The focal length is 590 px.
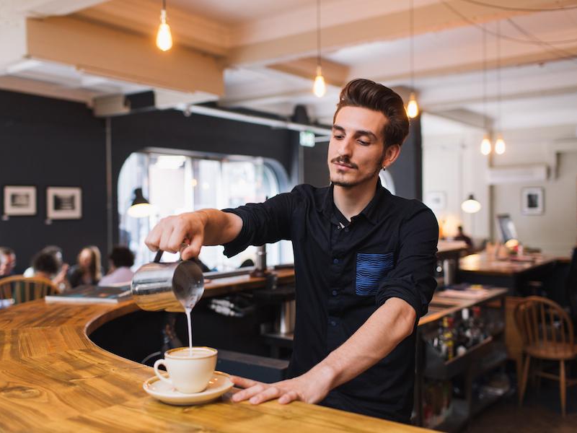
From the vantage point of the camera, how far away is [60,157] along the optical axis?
295 inches

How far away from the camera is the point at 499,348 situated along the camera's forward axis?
515 cm

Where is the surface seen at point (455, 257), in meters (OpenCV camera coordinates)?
(1.52, 0.37, 5.41)

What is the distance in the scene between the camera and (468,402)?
416 cm

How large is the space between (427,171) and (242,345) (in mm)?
11472

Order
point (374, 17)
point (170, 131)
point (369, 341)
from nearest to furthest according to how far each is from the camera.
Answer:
point (369, 341), point (374, 17), point (170, 131)

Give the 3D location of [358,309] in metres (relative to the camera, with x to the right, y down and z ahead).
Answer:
(0.19, 0.26, 1.66)

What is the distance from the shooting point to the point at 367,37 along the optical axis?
5.23 meters

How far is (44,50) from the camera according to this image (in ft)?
15.3

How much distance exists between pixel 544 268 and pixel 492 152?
6668 mm

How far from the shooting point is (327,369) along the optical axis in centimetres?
129

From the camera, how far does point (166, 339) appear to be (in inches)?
117

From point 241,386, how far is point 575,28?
19.3 ft

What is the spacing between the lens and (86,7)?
4.29 metres

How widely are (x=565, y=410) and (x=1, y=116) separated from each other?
6.52 meters

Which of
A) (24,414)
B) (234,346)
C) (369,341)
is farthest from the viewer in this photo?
(234,346)

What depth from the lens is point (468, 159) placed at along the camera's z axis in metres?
13.6

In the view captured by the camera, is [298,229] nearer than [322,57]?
Yes

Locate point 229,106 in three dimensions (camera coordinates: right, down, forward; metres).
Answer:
(-0.88, -1.64, 8.84)

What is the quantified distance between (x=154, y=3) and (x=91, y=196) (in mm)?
3398

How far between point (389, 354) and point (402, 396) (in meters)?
0.12

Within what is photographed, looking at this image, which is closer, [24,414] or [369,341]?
[24,414]

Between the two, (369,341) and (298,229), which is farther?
(298,229)
